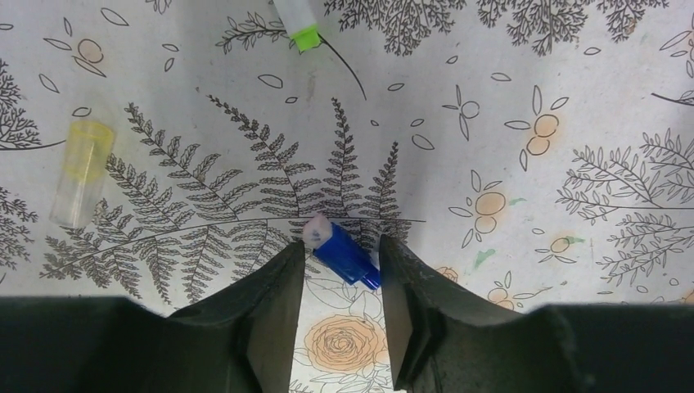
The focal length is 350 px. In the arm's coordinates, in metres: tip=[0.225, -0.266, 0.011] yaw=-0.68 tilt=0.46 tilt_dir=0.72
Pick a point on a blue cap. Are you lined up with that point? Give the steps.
Blue cap: at (344, 255)
Where the gripper would land: (343, 244)
Gap right in the picture ≈ -0.001 m
Gap up in the picture ≈ -0.002 m
Picture right, in the arm's axes = (cos(yaw), sin(yaw)) = (cos(-0.68), sin(-0.68)) = (0.778, -0.629)
Picture up, in the arm's axes = (-sin(yaw), cos(yaw)) = (0.629, 0.778)
Move = gap right × picture right + gap up × picture up = -0.001 × (0.778, -0.629) + (-0.002) × (0.629, 0.778) = (-0.002, -0.001) m
Goal = tip + move = (0.225, -0.266) + (-0.002, -0.001) = (0.223, -0.267) m
Length of the move = √((-0.002)² + (-0.001)²) = 0.002 m
Lined up (within 0.02 m)? 0.002 < 0.02, so yes
